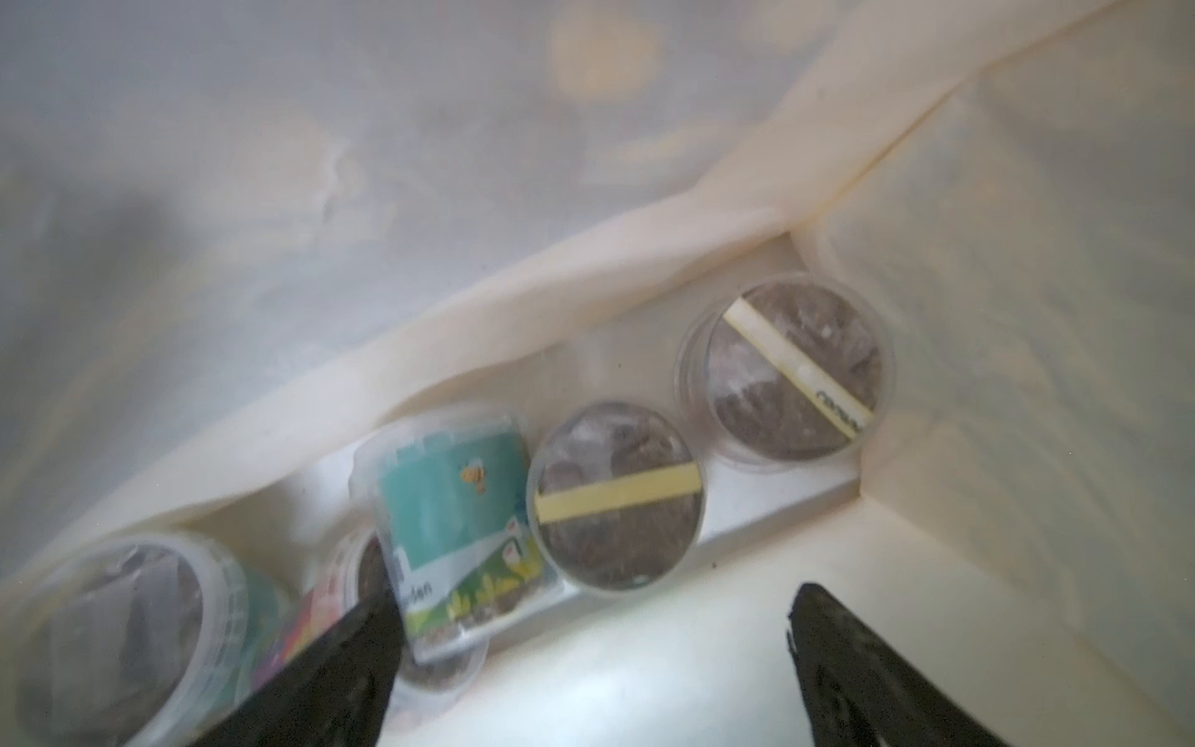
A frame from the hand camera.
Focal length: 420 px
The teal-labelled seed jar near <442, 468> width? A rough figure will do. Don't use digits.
Five centimetres.

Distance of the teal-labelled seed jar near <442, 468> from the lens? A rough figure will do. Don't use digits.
Thirteen centimetres.

